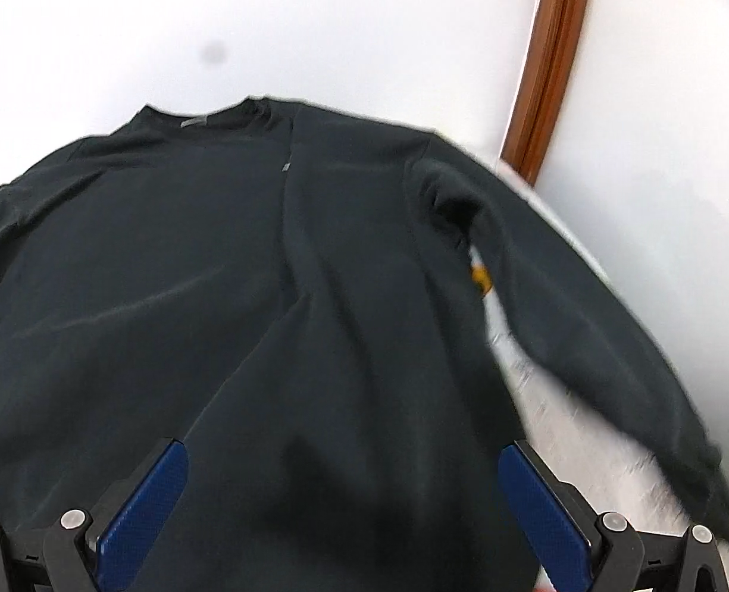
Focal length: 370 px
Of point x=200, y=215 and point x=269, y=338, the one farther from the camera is point x=200, y=215.
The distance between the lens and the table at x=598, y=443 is 0.190 meters.
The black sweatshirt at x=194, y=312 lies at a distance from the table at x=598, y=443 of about 0.268 meters.
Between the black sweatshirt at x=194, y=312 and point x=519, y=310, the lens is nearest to the black sweatshirt at x=194, y=312.
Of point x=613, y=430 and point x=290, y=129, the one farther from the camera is point x=290, y=129.
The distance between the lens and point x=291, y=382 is 0.172 meters.
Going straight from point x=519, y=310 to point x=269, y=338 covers 0.169 meters.
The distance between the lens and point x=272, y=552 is 0.119 meters.
